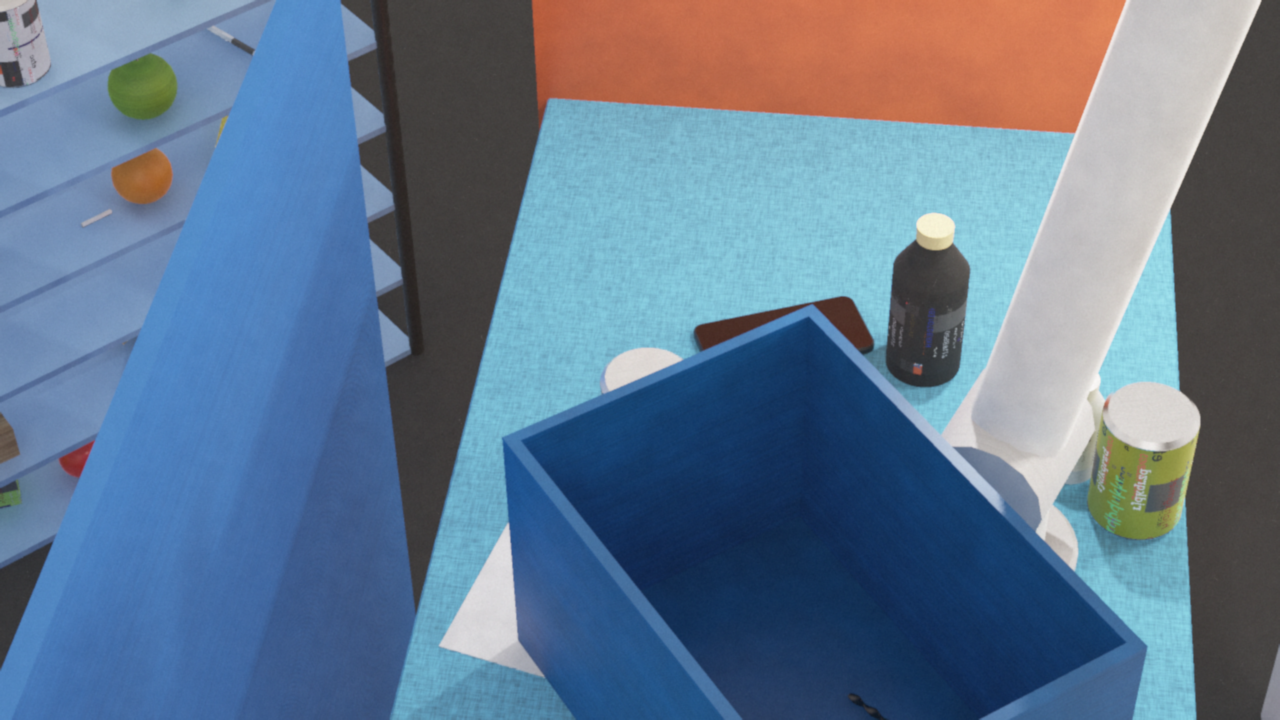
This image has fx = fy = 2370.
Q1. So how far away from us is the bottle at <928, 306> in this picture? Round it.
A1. 1.9 m

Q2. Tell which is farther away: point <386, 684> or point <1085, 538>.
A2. point <386, 684>

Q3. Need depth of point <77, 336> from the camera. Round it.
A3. 2.9 m

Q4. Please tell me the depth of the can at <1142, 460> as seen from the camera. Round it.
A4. 1.8 m

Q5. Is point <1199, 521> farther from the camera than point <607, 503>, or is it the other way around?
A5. point <1199, 521>

